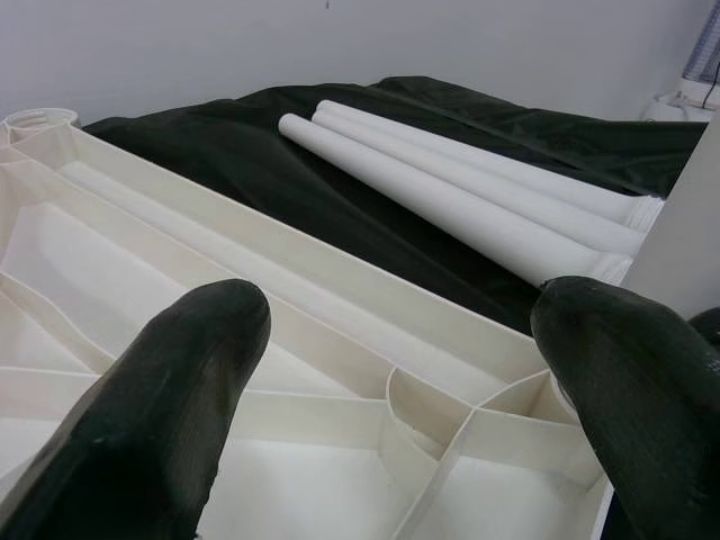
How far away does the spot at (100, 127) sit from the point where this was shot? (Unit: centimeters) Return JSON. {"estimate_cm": 45}
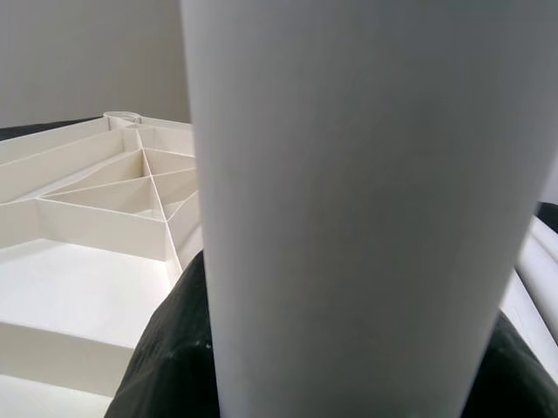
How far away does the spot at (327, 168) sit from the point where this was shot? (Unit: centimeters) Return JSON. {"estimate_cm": 5}
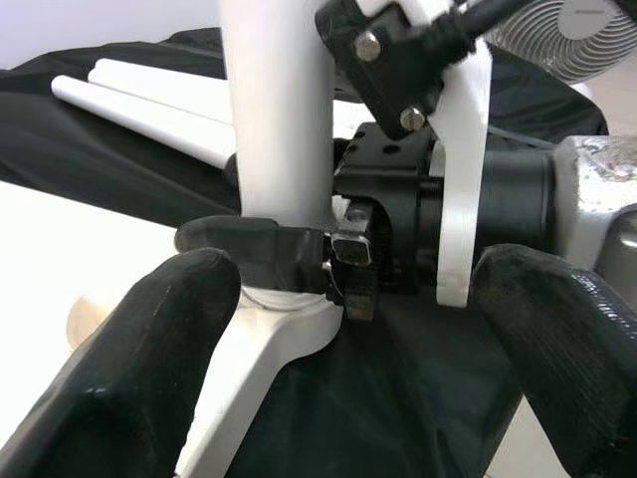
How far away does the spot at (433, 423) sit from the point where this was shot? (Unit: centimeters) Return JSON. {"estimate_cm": 17}
